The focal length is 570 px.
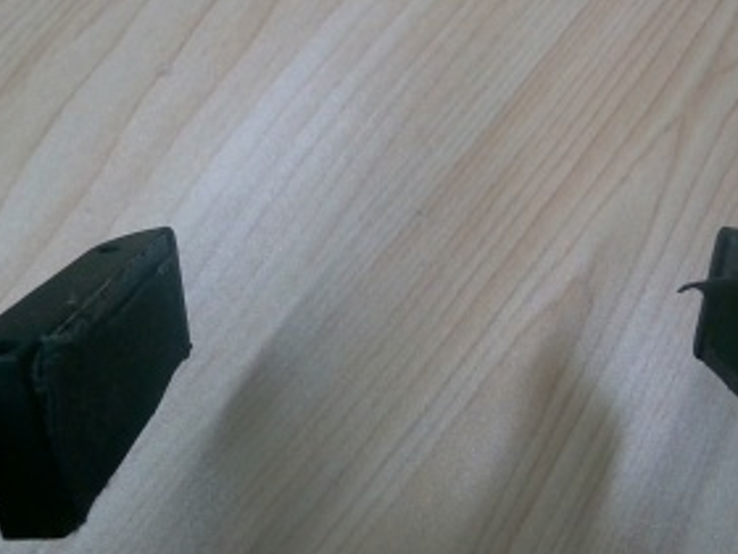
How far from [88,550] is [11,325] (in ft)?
0.192

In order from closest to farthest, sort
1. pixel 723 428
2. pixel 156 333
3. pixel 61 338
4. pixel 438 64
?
pixel 61 338 < pixel 156 333 < pixel 723 428 < pixel 438 64

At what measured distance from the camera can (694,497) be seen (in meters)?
0.107

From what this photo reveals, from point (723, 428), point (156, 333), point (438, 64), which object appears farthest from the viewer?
point (438, 64)

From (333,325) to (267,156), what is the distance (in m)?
0.044

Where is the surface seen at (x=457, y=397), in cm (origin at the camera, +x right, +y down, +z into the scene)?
(1.8, 2.4, 11.4)

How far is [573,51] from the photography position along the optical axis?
147 millimetres

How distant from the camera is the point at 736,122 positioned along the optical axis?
139 mm

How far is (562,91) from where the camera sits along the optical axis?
14.2 centimetres

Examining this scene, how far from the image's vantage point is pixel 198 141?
136 millimetres

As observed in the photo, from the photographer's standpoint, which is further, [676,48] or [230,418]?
[676,48]

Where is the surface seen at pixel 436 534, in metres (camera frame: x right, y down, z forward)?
(0.012, 0.047, 0.105)

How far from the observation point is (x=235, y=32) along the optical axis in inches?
5.85

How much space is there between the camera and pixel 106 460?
0.074 m

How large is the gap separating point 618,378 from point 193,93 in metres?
0.118

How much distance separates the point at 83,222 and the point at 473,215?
8.7 cm

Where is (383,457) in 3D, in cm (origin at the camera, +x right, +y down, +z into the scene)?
(0.3, 3.4, 11.0)

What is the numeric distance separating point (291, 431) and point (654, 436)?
0.235 feet

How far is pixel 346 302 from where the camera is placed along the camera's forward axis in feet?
0.398

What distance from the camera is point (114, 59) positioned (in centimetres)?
14.5

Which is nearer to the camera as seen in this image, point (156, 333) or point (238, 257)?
point (156, 333)

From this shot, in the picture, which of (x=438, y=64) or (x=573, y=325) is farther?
(x=438, y=64)

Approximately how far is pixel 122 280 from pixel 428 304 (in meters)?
0.063
